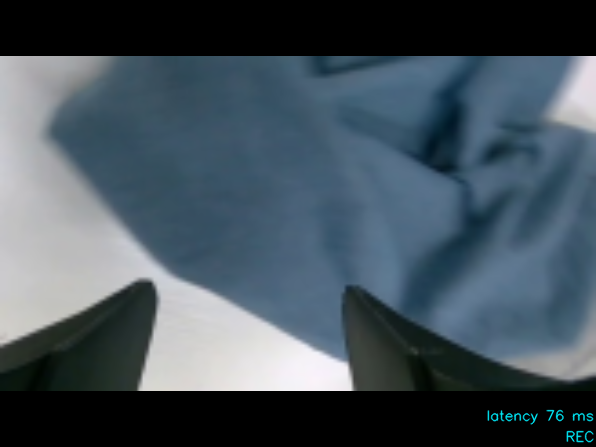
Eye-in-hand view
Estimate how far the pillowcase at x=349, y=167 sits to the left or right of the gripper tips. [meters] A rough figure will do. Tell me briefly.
It's 0.06 meters to the right.
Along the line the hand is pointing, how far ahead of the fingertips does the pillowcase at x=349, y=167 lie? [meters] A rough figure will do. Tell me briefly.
Around 0.12 meters forward.
